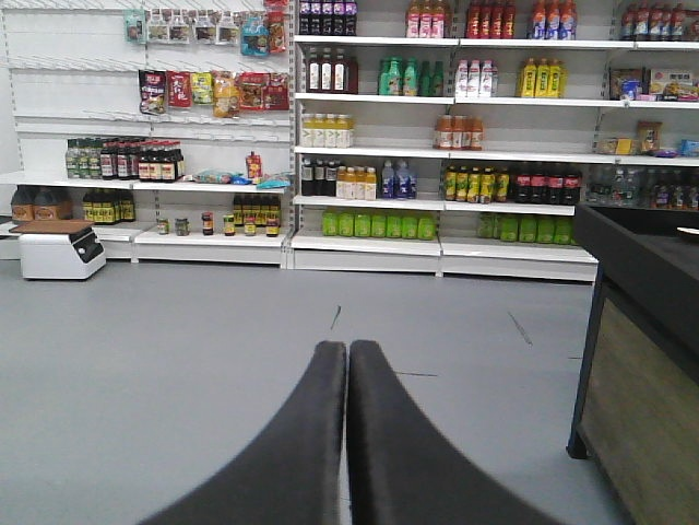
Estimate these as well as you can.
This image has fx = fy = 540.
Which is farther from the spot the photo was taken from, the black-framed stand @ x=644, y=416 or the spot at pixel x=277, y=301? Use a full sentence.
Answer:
Of the black-framed stand @ x=644, y=416 and the spot at pixel x=277, y=301, the camera is farther from the spot at pixel x=277, y=301.
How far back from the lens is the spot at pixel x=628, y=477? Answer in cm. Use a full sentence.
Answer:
The z-distance from the camera to the spot at pixel x=628, y=477 is 131cm.
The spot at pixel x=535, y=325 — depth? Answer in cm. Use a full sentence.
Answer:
Measured from the camera, the spot at pixel x=535, y=325 is 256cm away.
